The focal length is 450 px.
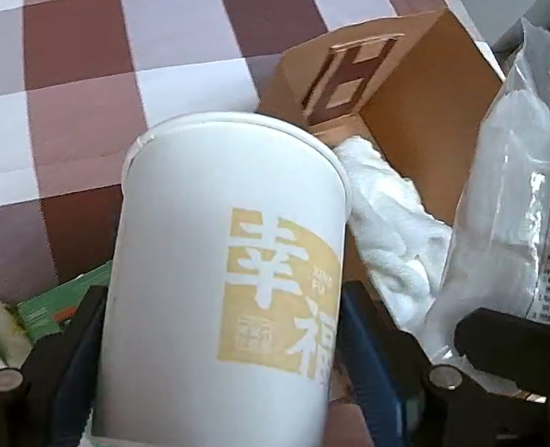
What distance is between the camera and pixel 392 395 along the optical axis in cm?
8.0

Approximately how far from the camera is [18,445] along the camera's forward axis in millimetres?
61

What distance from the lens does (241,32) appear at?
42.4 cm

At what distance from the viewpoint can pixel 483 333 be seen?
13.2 cm

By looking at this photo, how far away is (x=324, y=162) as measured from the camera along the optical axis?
11.1 centimetres

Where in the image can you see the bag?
(521, 214)

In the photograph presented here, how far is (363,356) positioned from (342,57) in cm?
22.3

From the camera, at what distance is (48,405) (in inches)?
2.72

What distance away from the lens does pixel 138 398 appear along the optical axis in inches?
3.19

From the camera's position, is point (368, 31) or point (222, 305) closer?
point (222, 305)

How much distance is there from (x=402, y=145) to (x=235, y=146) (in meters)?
0.334

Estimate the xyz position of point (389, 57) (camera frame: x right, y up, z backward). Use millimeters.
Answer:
(91, 125, -317)

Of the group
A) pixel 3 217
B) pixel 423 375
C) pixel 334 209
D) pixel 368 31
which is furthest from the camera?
pixel 3 217

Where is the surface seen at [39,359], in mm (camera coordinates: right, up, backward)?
(-48, -30, -80)

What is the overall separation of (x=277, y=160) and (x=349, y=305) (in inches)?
1.56

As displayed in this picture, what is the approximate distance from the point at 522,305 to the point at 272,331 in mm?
94

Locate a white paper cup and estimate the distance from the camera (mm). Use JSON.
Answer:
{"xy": [233, 271], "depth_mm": 89}

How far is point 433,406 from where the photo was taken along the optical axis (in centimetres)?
7.7

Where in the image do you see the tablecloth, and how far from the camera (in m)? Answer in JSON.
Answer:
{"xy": [66, 55], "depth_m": 0.370}

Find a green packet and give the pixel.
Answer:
(66, 300)

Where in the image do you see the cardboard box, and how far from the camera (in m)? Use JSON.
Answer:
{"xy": [428, 98], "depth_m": 0.353}
